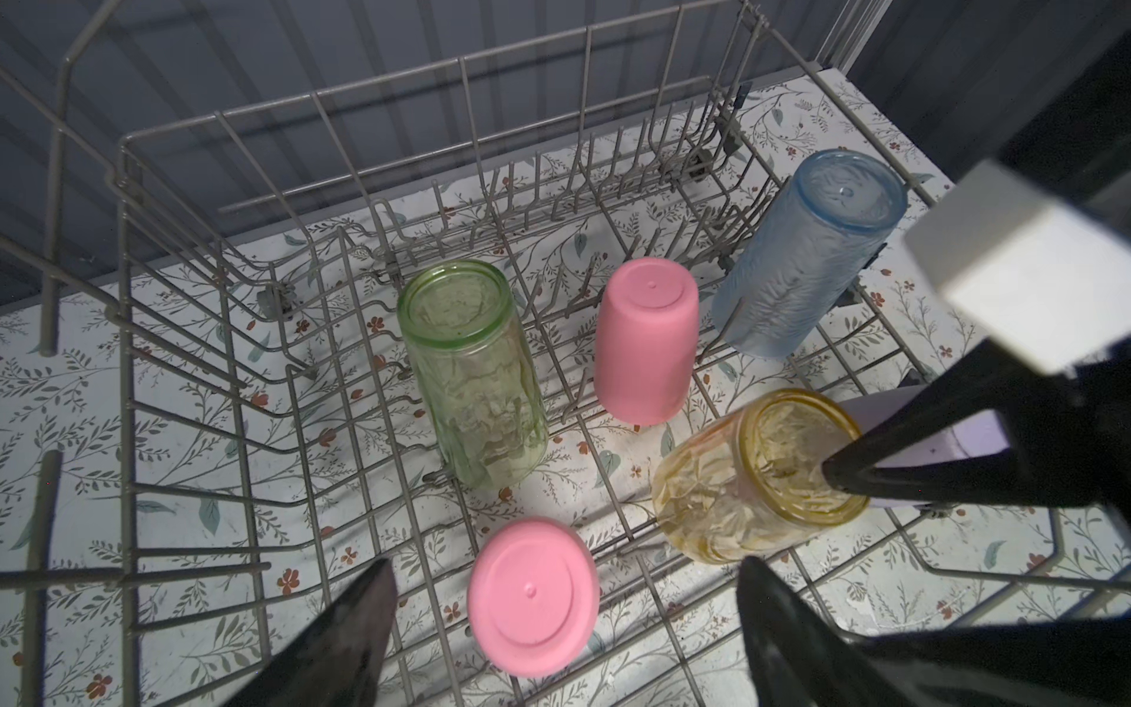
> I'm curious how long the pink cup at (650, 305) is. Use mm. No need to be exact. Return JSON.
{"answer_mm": 119}
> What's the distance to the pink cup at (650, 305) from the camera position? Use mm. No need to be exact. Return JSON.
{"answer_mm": 248}
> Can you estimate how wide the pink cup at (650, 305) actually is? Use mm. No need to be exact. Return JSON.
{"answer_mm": 67}
